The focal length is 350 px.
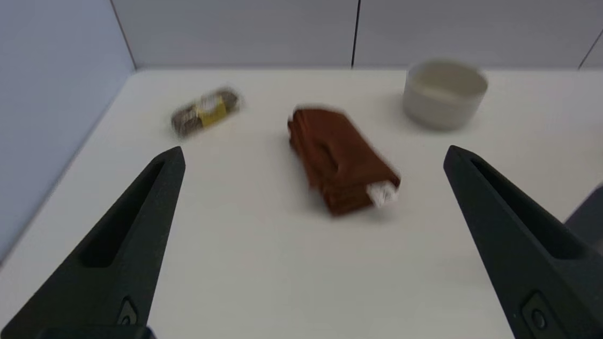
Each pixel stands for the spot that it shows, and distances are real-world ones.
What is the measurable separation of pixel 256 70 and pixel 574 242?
1.933 ft

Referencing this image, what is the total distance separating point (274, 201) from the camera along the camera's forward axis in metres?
0.411

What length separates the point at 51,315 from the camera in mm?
61

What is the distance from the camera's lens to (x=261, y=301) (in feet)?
1.073

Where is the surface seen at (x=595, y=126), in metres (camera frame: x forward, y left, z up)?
(0.504, -0.414, 0.061)

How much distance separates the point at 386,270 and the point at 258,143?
239mm

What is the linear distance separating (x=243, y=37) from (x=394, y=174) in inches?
14.88

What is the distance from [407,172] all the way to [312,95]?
0.207 metres

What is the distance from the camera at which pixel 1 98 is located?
352 mm

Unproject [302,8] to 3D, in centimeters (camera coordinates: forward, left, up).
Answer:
(56.0, 0.0, 26.3)

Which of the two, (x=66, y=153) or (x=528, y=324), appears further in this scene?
(x=66, y=153)

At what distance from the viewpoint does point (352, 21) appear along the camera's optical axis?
578 mm

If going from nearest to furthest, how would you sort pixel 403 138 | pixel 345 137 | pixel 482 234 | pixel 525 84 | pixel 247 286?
pixel 482 234 → pixel 247 286 → pixel 345 137 → pixel 403 138 → pixel 525 84

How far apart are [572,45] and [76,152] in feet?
2.643

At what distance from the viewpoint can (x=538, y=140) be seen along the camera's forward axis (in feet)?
1.586

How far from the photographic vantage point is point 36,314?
61 millimetres

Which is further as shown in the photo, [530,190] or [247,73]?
[247,73]

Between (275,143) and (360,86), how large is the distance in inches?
7.61

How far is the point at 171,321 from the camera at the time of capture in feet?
1.028

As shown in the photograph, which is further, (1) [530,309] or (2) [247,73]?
(2) [247,73]

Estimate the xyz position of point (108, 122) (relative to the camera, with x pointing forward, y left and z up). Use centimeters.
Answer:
(51.5, 29.7, 7.2)

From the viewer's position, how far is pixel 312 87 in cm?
57.9

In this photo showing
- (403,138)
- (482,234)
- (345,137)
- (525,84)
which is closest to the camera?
(482,234)
